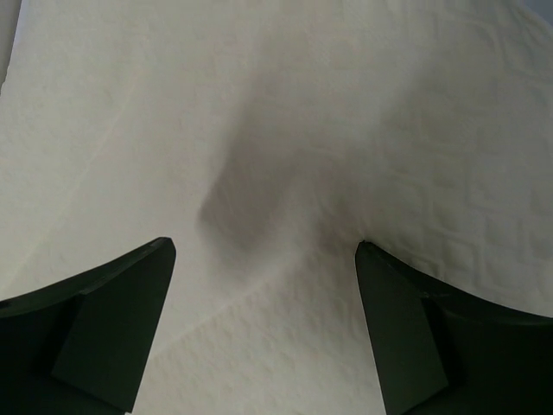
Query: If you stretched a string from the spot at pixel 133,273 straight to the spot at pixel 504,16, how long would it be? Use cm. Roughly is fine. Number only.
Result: 14
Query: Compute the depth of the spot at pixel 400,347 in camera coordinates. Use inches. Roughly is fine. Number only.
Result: 4
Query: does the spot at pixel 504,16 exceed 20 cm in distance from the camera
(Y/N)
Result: N
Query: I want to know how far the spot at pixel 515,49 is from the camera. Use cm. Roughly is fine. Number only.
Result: 10
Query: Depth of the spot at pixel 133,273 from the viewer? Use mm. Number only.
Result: 111
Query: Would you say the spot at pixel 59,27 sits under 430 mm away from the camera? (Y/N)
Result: Y
